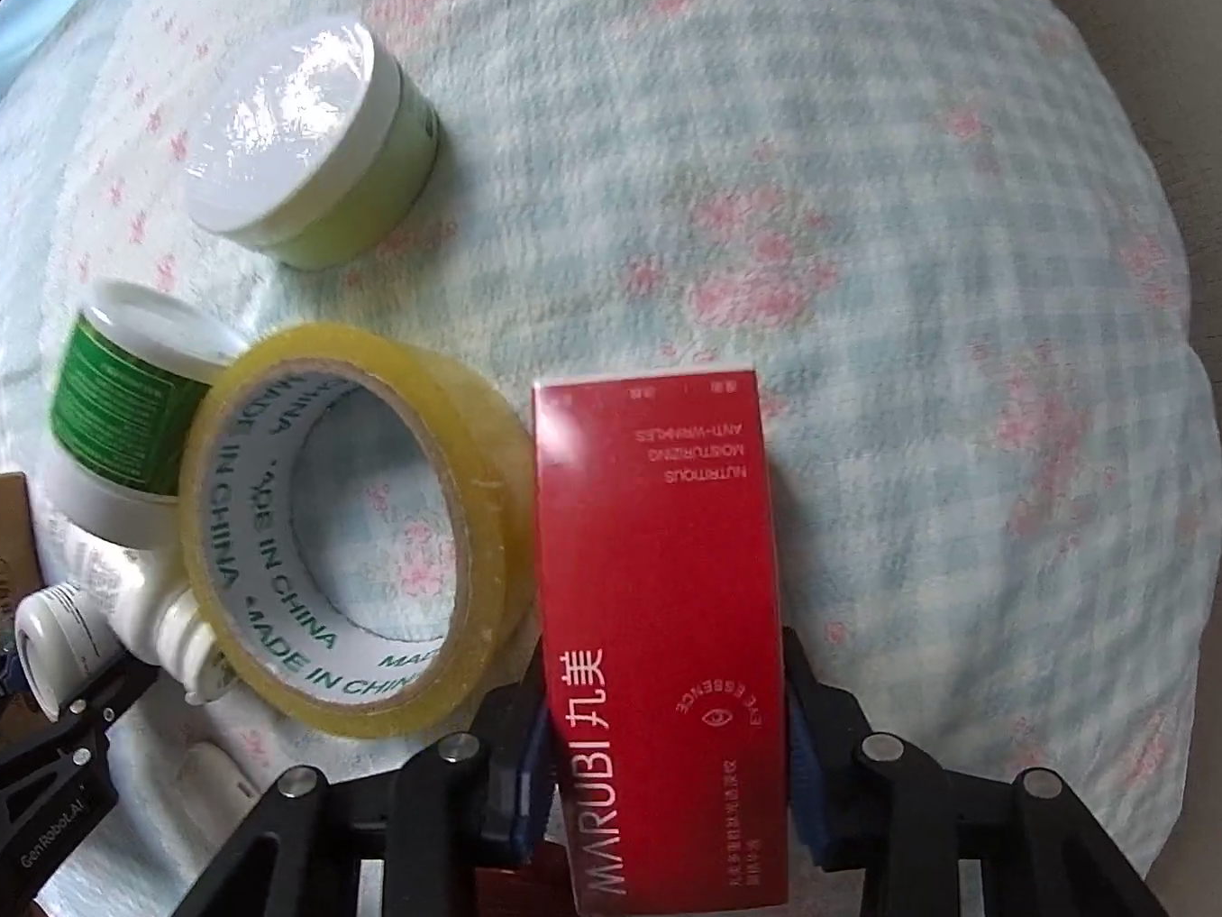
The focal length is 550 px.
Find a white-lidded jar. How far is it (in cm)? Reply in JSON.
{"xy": [315, 143], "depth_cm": 10.0}
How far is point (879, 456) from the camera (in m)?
0.15
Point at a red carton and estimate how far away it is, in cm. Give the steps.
Pixel: (656, 534)
Opposite edges: (544, 654), (779, 634)
Size in pixels = sqrt((779 - 544)^2 + (654 - 634)^2) = 236 px
Real size: about 4.0 cm
Depth = focal length * real size / size in pixels = 550 * 4.0 / 236 = 9.3 cm
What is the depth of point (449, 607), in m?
0.15
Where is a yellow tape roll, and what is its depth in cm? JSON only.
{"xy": [351, 681], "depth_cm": 12.2}
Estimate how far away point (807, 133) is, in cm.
13.9
